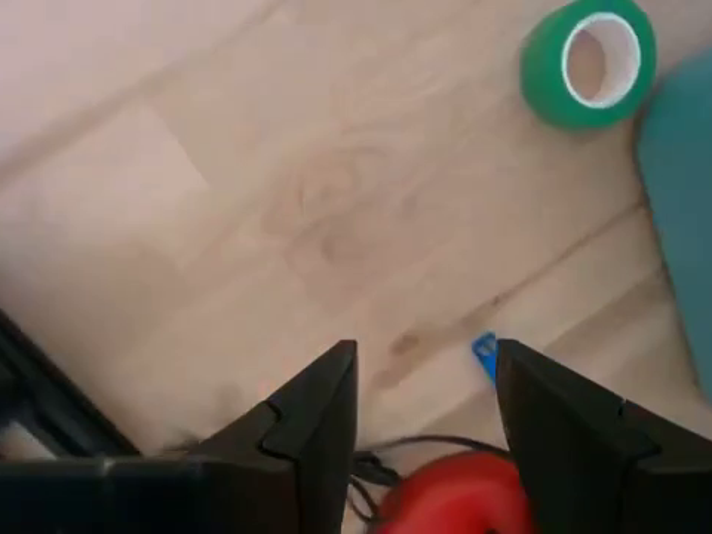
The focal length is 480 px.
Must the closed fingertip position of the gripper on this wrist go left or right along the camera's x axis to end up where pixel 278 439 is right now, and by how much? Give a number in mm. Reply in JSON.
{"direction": "left", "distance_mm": 26}

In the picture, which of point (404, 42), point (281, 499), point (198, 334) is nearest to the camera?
point (281, 499)

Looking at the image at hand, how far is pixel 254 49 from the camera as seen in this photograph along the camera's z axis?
22.9cm

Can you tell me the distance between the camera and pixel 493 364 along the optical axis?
0.28 m

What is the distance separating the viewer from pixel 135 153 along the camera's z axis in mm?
233

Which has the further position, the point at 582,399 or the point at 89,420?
the point at 89,420

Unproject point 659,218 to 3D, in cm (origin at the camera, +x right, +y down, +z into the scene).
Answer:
(17.4, -2.8, 26.5)

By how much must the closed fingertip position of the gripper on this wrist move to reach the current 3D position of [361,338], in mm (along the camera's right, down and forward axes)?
(-13, 20, 162)

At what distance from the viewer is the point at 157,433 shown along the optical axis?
10.56 inches

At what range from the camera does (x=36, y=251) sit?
237 mm

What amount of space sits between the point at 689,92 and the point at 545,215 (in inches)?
3.49

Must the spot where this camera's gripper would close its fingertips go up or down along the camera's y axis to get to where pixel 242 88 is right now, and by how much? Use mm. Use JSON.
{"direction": "up", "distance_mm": 105}

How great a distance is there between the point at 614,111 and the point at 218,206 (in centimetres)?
20.6

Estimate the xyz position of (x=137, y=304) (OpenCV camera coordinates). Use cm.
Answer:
(-11.1, 1.9, 25.0)

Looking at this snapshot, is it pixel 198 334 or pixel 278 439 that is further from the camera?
pixel 198 334

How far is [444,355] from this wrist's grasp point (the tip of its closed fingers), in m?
0.18

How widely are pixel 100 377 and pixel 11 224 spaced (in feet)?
0.28

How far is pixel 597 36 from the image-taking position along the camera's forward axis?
24.1 cm

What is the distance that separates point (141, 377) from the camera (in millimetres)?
259

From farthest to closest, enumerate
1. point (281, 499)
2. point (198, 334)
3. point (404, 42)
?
point (198, 334), point (404, 42), point (281, 499)

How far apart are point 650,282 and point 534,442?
25.5cm

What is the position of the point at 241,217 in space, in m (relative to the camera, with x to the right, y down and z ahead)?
(-0.058, -0.025, 0.247)

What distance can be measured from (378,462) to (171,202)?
188 millimetres

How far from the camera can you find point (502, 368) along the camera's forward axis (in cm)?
10.1

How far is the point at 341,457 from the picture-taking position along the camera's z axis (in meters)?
0.08

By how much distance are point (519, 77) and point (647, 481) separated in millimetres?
237

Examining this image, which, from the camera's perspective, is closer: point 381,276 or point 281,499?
point 281,499
